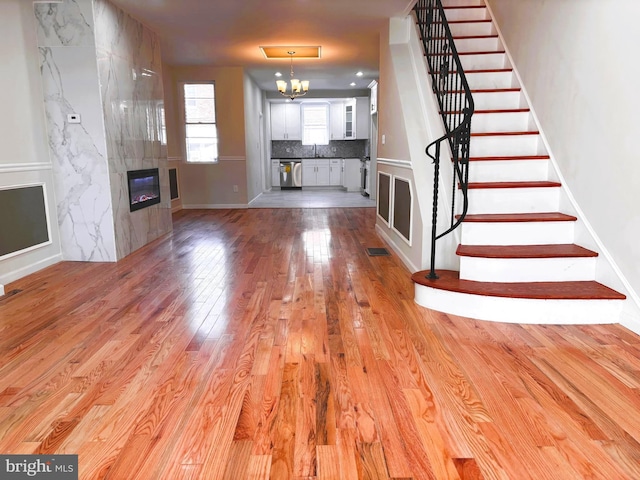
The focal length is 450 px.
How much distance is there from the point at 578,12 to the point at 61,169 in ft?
15.1

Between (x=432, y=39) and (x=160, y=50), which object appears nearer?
(x=432, y=39)

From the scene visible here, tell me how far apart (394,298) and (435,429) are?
5.30ft

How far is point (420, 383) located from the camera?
6.98 feet

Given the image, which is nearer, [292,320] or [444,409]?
[444,409]

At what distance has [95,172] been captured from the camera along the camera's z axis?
14.5 feet

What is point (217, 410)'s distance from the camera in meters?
1.90

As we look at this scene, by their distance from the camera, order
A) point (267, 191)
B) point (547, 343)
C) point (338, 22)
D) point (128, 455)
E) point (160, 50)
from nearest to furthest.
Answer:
point (128, 455), point (547, 343), point (338, 22), point (160, 50), point (267, 191)

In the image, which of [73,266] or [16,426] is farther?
[73,266]

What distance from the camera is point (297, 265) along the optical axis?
4.35m

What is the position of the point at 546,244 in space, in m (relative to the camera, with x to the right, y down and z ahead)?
(1.65, 0.03, 3.29)

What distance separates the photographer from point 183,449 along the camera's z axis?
1.66m

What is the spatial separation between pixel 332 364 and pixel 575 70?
270 cm

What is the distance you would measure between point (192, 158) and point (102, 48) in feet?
14.3

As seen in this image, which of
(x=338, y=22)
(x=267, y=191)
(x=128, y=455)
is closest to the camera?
(x=128, y=455)

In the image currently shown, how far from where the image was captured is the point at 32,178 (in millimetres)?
4098

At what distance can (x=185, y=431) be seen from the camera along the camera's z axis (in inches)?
69.4

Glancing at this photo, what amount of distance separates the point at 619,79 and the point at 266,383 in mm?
2705

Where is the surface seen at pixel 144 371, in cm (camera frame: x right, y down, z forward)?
(-88, 66, 225)

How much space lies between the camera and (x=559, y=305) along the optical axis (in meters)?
2.80

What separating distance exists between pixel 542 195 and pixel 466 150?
0.90 m

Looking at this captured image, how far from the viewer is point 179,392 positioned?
6.73 ft

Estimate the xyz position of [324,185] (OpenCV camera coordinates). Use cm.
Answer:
(13, -157, 1300)
